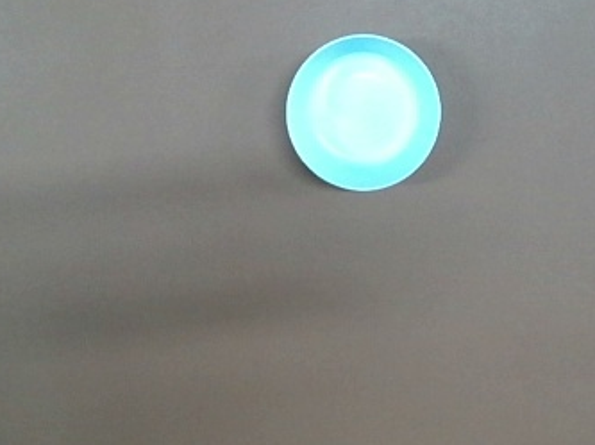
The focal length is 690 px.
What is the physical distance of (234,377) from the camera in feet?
2.139

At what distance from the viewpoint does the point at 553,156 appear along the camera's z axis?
1.901 ft

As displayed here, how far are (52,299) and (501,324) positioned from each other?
16.20 inches

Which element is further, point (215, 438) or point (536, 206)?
point (215, 438)

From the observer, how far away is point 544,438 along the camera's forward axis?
638 mm

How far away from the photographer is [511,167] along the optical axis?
585 millimetres

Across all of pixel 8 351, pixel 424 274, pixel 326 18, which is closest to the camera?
pixel 326 18

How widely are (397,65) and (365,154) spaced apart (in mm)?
78

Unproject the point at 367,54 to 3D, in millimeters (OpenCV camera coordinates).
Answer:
(58, -136, 564)

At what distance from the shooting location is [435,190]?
0.596 meters

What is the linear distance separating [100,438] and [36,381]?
82 mm

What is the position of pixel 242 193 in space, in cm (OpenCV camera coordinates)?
(-4.7, -2.5, 61.2)

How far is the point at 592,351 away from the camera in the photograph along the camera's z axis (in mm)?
614

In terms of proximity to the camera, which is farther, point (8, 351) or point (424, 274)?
point (8, 351)

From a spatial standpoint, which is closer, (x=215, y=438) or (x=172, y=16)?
(x=172, y=16)

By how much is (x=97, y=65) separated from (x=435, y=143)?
0.291 m

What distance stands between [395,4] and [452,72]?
0.237ft

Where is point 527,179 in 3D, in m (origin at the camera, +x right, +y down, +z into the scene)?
(0.200, -0.037, 0.586)

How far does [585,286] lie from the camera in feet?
1.974

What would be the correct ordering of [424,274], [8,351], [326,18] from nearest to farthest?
[326,18] < [424,274] < [8,351]

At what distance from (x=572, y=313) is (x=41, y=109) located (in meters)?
0.500

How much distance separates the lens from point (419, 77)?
554mm

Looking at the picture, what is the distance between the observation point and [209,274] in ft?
2.071
